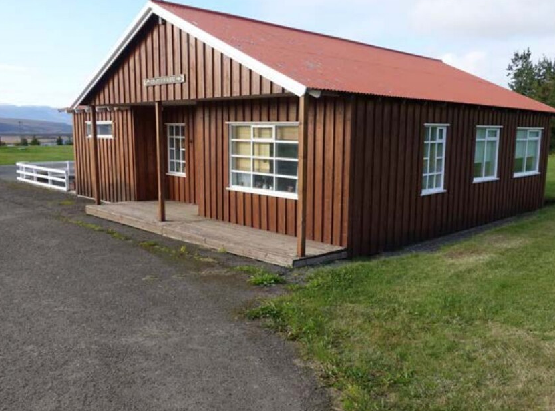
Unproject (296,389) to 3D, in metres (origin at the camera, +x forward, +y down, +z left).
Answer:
(4.25, 1.53, -0.16)

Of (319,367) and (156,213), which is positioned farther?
(156,213)

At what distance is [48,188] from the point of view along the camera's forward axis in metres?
18.7

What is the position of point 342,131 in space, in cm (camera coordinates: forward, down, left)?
(827, -120, -106)

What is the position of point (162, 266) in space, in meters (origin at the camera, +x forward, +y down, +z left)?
(8.08, 0.96, 1.81)

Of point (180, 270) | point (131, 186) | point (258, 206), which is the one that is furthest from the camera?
point (131, 186)

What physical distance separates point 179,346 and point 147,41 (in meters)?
7.92

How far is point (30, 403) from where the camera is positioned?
159 inches

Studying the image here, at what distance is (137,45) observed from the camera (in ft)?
37.1

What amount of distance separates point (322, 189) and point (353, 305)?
2.96m

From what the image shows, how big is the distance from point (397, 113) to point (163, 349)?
6.03 m

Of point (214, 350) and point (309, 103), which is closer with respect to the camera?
point (214, 350)

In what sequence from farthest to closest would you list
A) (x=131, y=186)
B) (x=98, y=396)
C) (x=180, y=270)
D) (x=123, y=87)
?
(x=131, y=186)
(x=123, y=87)
(x=180, y=270)
(x=98, y=396)

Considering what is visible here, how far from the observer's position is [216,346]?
512cm

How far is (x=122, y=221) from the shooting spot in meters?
11.7

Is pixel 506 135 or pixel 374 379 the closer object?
pixel 374 379

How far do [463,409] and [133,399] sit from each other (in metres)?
2.57

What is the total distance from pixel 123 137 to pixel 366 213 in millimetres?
8378

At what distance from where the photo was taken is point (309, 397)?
4121mm

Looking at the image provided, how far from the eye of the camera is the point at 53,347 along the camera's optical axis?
5.07 meters

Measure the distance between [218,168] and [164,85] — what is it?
204 centimetres

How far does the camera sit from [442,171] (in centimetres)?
1056

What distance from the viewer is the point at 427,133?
33.0 ft
